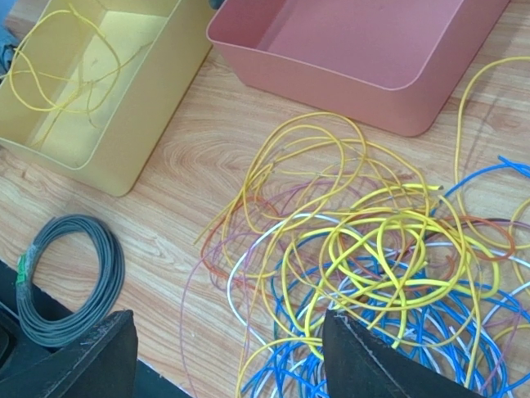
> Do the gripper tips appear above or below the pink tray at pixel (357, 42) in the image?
In the image, the gripper tips are below the pink tray at pixel (357, 42).
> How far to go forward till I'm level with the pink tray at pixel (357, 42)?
The pink tray at pixel (357, 42) is 32.0 cm ahead.
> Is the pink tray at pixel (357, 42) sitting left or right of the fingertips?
The answer is right.
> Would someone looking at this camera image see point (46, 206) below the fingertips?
No.
